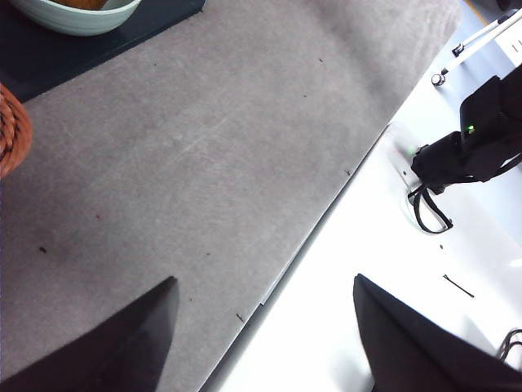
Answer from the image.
### Moving the basket at (15, 122) toward the bowl at (60, 18): up or down, as seen in the picture?
up

### Would the gripper's fingertips pass the bowl at (60, 18) on a forward move of 12 centimeters? Answer yes or no.
no

### Quick one: is the basket at (15, 122) right or left of the gripper in the frame?
left

### To sit in the horizontal centre of the image, should the bowl at (60, 18) move right or left?
right

